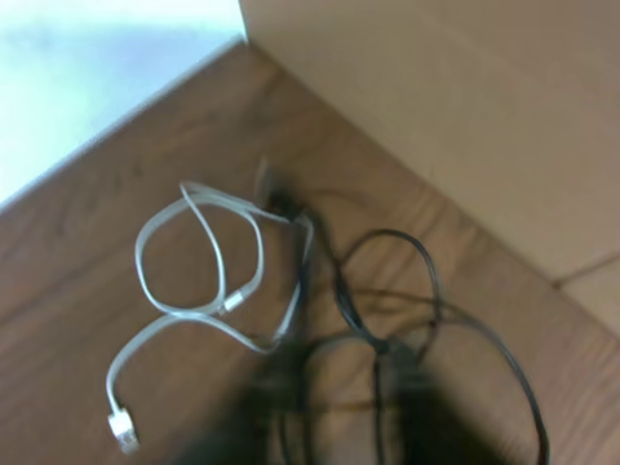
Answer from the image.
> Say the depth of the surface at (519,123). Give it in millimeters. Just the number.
269
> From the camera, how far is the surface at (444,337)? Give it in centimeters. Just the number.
34.6
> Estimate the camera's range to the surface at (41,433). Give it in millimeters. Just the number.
327
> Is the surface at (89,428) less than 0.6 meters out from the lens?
Yes.
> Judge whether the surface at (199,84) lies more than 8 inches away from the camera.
Yes.
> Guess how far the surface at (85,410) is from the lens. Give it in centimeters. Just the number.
33.3
